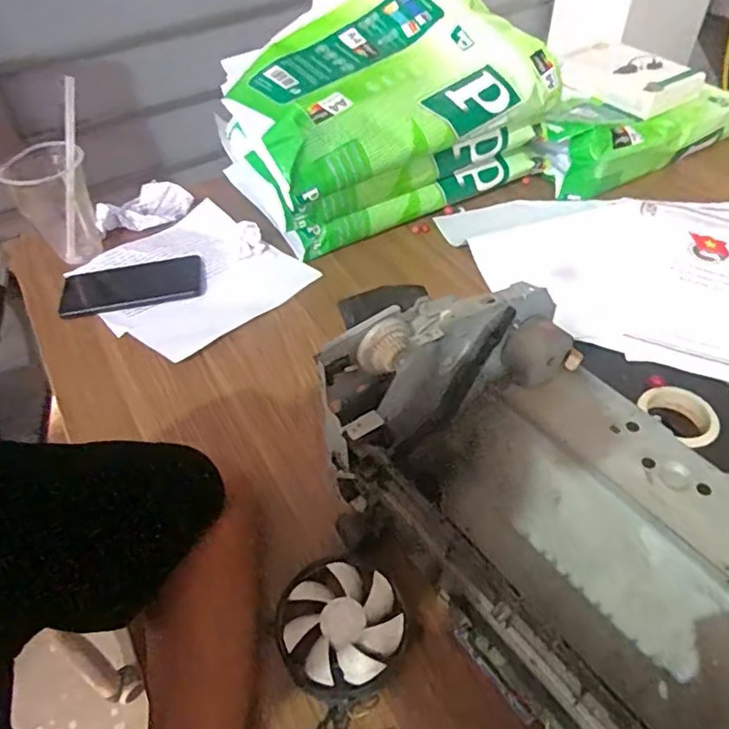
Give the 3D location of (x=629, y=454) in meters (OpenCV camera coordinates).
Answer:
(0.192, 0.065, 0.432)

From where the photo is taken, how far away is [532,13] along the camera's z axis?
5.346ft

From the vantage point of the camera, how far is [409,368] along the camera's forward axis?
1.269 ft

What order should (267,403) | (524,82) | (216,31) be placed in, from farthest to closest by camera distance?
(216,31) > (524,82) > (267,403)

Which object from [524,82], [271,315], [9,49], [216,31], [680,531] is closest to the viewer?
[680,531]

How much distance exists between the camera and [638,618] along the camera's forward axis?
38.2 cm

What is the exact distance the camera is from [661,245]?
70.2cm

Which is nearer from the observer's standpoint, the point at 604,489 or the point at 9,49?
the point at 604,489

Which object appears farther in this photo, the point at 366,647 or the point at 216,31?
the point at 216,31

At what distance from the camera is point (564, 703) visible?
0.305 m

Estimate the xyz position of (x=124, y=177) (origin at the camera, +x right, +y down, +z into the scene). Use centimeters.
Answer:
(-51.7, -40.1, 128.8)

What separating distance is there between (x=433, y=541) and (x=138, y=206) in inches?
23.02

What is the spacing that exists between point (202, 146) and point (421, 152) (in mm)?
812

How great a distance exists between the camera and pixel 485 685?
1.328 feet

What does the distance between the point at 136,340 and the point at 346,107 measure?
329mm

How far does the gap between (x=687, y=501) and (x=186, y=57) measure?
3.924ft

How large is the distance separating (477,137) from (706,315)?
1.037ft

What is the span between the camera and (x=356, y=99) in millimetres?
628

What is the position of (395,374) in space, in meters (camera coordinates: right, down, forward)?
(0.020, 0.006, 0.382)

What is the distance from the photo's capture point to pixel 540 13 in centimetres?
163.5

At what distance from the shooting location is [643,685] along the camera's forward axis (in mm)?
370

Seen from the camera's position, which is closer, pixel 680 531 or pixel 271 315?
pixel 680 531

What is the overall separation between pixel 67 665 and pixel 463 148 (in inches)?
41.66
